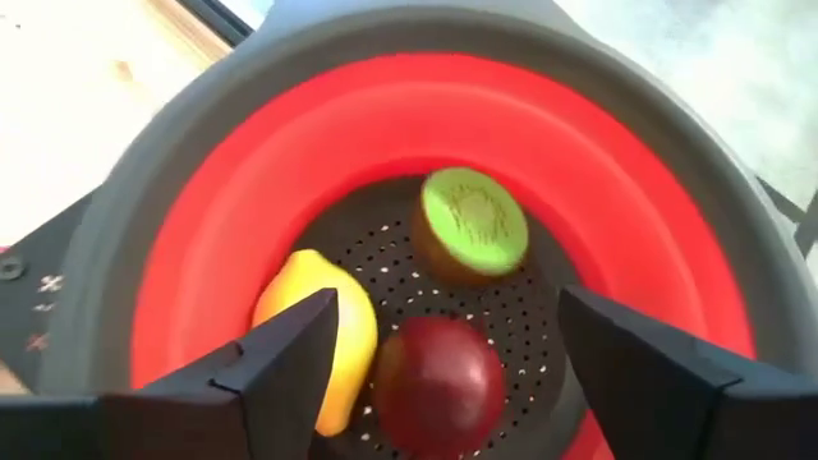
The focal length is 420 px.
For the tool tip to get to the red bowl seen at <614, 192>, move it 2.6 inches to the right, 0.5 inches up and 2.4 inches forward.
